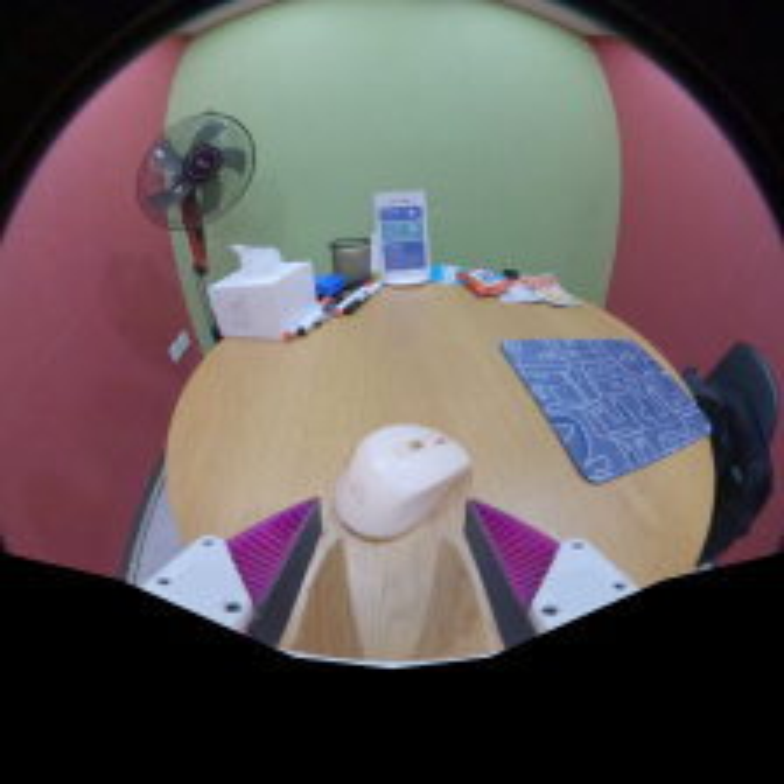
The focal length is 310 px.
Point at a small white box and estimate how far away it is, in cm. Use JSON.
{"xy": [243, 306], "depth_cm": 42.4}
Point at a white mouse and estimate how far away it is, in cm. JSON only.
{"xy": [397, 474], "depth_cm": 20.4}
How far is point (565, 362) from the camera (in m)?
0.371
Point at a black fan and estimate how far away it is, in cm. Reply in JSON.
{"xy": [201, 166], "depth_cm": 57.4}
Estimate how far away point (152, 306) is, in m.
1.043
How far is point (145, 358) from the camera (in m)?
1.029
